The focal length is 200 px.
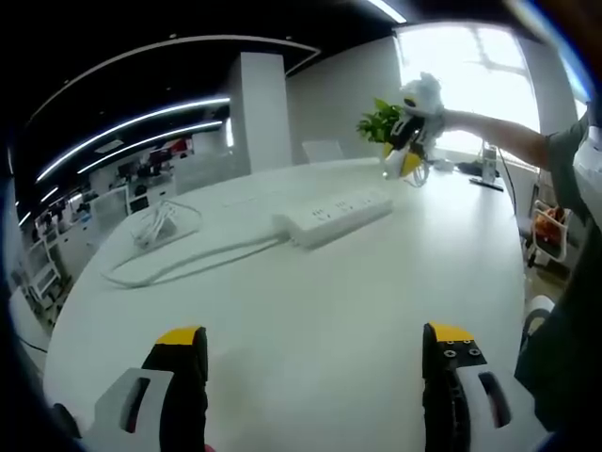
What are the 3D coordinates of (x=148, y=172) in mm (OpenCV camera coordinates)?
(-3664, -1397, 3291)

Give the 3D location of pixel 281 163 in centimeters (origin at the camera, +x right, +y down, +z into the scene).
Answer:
(-50.6, -132.3, 355.7)

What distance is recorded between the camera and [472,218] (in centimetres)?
28.7

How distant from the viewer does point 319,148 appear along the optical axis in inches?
62.55

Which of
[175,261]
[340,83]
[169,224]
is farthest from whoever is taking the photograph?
[340,83]

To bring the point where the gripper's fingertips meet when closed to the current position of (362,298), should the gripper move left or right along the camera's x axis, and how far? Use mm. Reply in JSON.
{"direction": "right", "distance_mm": 49}

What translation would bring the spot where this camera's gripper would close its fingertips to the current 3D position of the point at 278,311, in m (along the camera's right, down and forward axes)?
(-0.022, 0.014, 0.033)

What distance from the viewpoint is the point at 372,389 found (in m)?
0.089

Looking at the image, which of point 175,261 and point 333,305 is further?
point 175,261

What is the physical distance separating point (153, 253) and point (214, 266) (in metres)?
0.151

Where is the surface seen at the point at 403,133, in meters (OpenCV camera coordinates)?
(0.191, -0.202, 0.330)

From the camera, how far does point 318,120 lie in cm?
310.5

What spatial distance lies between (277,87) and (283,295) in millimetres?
4055

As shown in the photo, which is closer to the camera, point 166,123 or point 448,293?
point 448,293

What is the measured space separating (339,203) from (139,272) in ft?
1.061

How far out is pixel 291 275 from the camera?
0.201 metres

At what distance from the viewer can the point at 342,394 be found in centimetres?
8.9

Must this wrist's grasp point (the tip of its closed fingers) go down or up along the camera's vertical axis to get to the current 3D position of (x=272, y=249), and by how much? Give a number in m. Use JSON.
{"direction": "up", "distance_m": 0.031}

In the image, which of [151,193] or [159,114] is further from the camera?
[159,114]

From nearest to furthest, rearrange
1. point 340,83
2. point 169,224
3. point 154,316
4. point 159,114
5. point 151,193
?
point 154,316, point 169,224, point 151,193, point 340,83, point 159,114

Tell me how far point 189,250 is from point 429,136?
458mm

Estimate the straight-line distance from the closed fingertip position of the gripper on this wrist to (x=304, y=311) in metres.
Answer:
0.034

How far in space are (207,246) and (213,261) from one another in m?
0.052

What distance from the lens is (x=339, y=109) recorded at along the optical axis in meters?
2.722

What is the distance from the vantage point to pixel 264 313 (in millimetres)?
156

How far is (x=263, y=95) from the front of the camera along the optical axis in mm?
2919

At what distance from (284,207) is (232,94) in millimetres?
3864
